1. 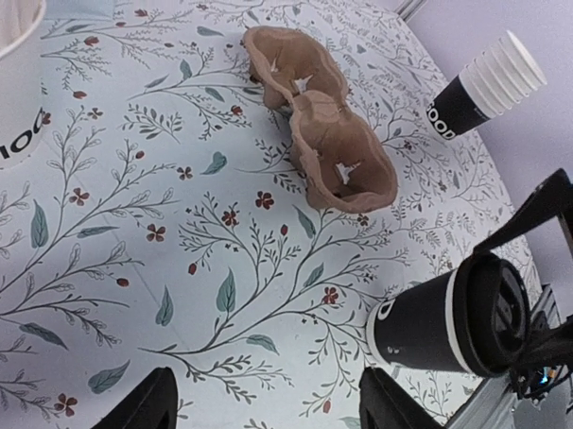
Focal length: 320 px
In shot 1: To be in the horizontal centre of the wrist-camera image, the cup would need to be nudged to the left.
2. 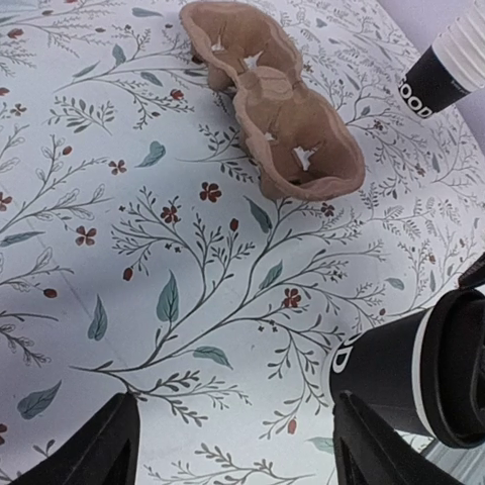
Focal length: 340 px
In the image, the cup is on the right.
